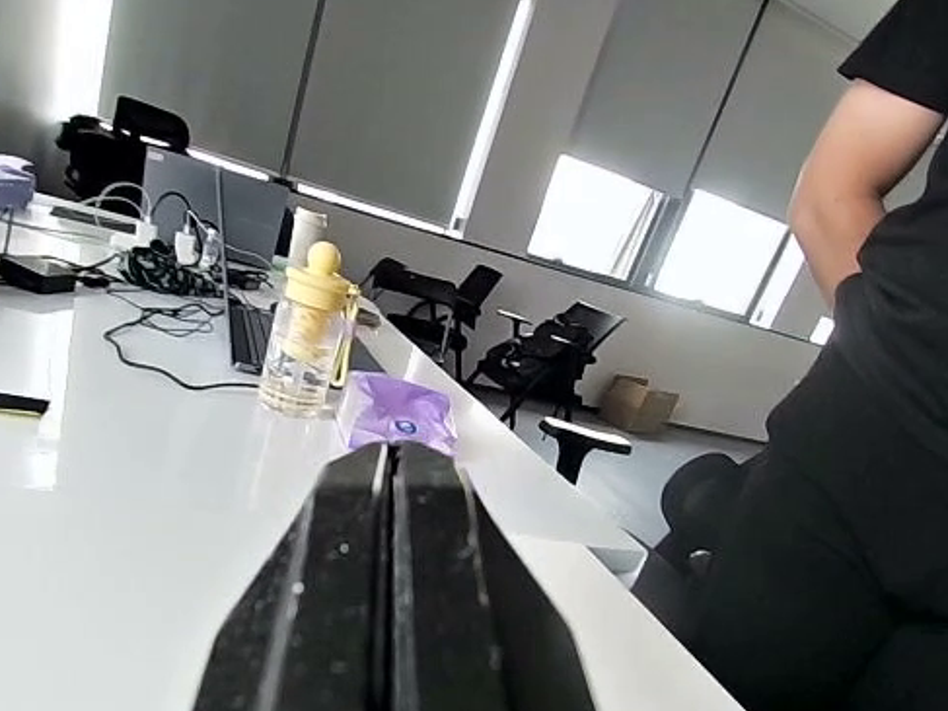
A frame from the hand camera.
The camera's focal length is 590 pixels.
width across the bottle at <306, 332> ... 73 millimetres.
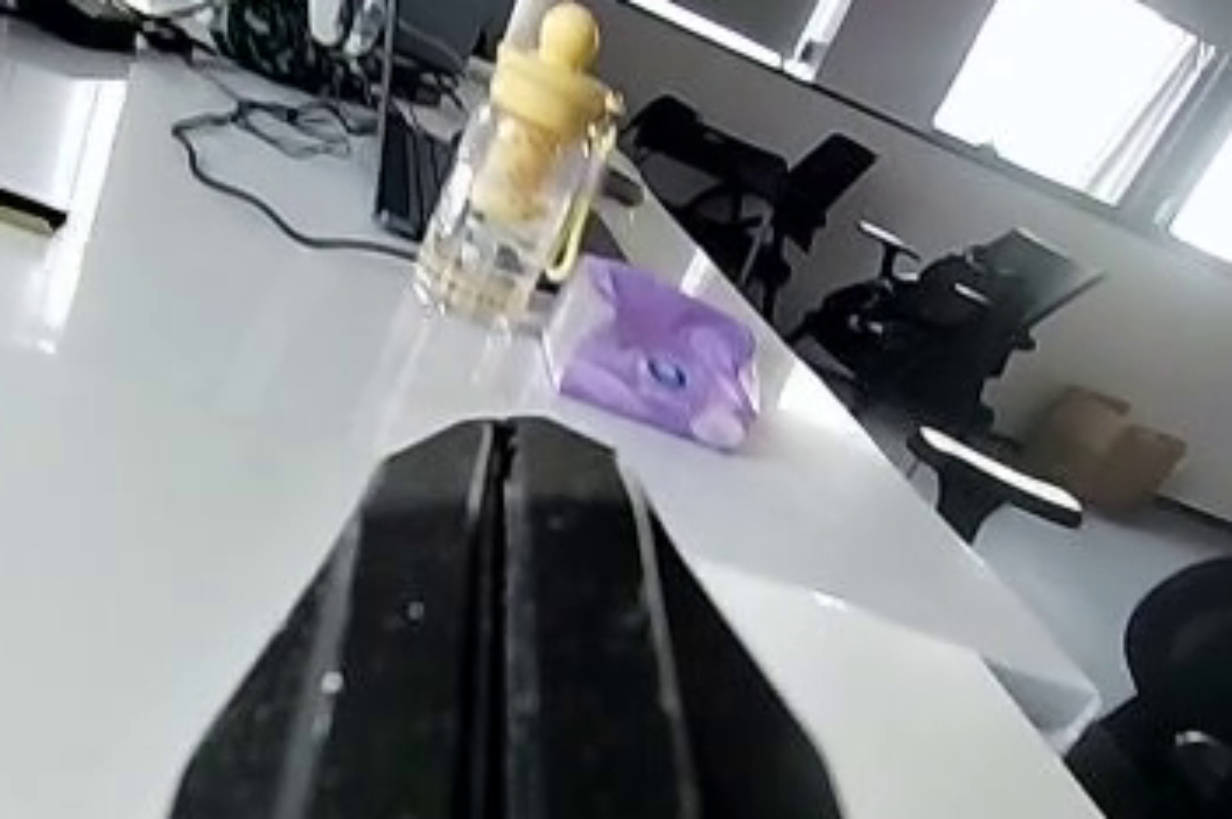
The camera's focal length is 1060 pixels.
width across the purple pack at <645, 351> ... 82 millimetres.
